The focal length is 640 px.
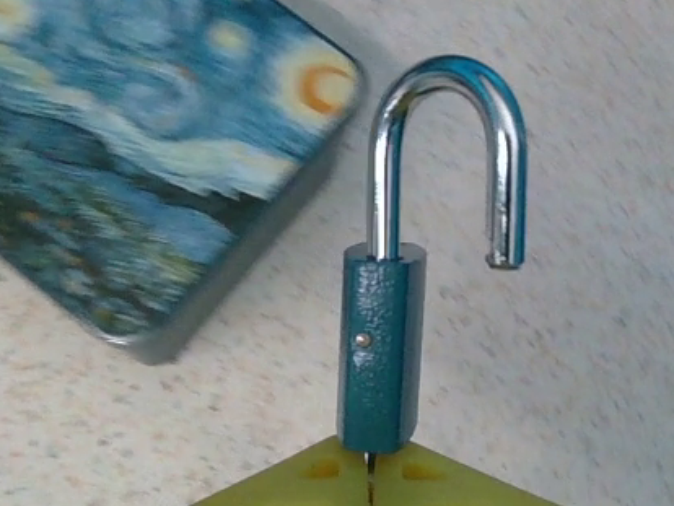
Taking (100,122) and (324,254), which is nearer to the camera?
(100,122)

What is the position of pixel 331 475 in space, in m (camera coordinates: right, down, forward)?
(-0.001, 0.028, 0.080)

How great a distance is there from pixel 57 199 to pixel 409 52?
0.194 metres

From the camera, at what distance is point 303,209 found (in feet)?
0.950

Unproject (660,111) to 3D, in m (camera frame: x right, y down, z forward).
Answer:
(0.175, -0.077, 0.334)

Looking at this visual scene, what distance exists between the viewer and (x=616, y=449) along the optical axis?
27.8 centimetres

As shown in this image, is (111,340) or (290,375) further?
(290,375)

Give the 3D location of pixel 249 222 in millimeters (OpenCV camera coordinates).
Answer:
(-28, -10, 206)

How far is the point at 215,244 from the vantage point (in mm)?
202

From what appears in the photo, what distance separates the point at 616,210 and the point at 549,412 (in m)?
0.108

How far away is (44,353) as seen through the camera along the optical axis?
0.257 meters

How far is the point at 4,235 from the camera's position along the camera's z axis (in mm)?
194

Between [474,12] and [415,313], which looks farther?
[474,12]

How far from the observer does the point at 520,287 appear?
0.293 meters

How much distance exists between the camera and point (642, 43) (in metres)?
0.346

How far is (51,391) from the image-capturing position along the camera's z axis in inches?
9.98

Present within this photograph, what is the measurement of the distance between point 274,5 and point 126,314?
12.1 cm

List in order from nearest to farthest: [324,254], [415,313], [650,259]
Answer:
[415,313] < [324,254] < [650,259]

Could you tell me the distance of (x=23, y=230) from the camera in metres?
0.195

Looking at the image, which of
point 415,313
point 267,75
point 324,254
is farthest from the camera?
point 324,254

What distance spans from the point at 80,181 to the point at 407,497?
0.164 metres

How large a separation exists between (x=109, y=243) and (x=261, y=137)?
5.9 centimetres
